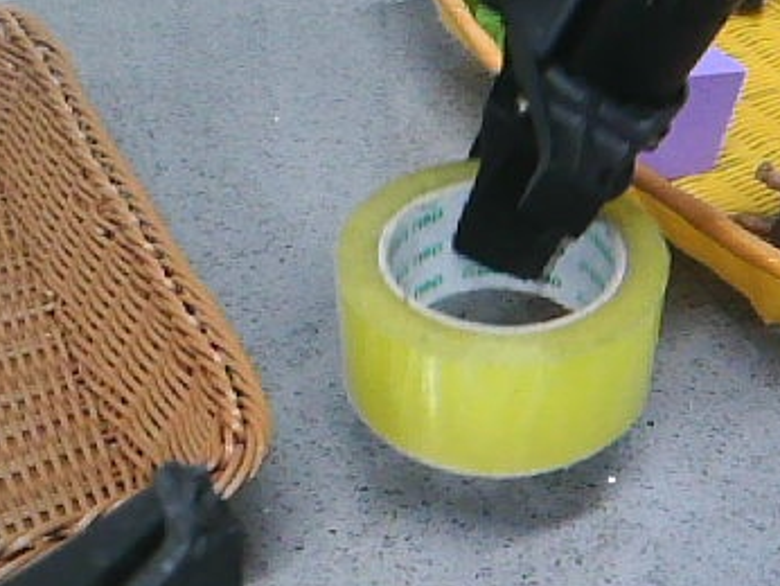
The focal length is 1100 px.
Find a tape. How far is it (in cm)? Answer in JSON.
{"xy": [483, 391], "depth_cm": 33.4}
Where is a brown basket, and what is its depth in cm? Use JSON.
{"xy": [32, 345], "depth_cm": 42.9}
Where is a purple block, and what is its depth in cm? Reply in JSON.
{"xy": [693, 143], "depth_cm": 56.0}
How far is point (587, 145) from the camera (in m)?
0.33
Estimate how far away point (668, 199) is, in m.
0.46
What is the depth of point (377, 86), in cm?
63.8
